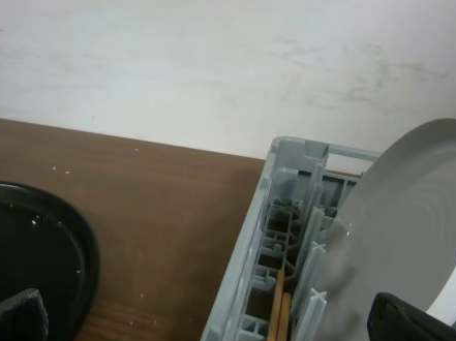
Would the hand remain short of the white bowl at [416, 230] following a 8 in forward move along its axis? Nope.
Quick one: lateral offset from the jaws to the white bowl at [416, 230] in inches? Count right as positive. +5.8
